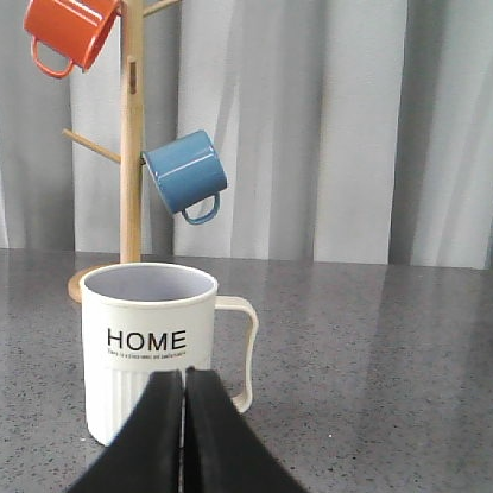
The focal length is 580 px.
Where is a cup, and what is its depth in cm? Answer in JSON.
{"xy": [187, 171], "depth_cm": 56.4}
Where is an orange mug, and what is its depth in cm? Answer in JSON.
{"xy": [73, 26], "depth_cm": 53.4}
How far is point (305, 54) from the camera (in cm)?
69.4
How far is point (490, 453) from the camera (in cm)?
35.3
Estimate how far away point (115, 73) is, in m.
0.733
